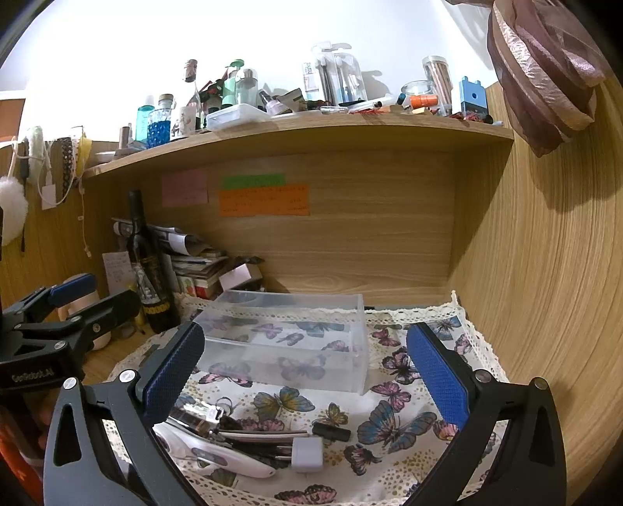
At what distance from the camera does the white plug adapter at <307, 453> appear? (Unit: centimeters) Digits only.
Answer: 17
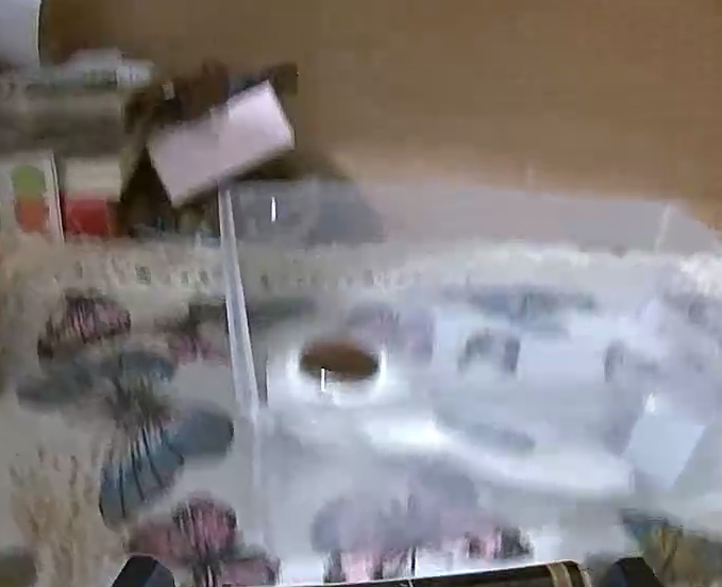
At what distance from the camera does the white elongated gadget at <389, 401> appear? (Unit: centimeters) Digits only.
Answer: 24
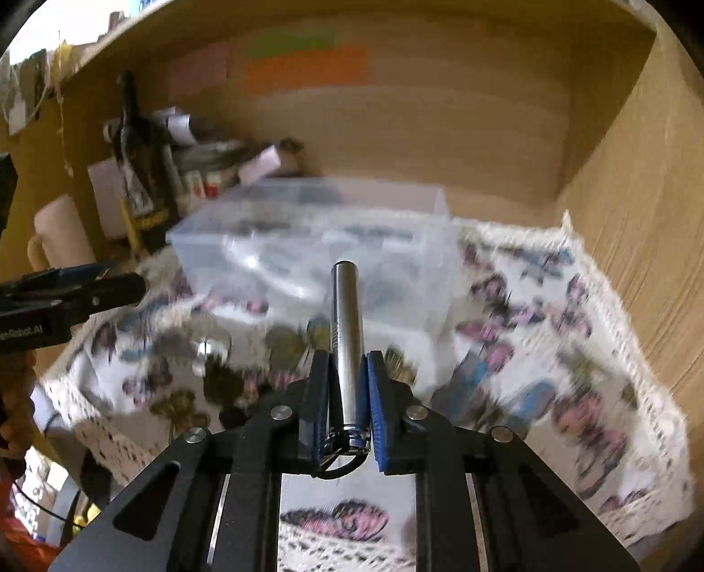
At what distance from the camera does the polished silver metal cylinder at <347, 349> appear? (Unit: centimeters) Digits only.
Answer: 11
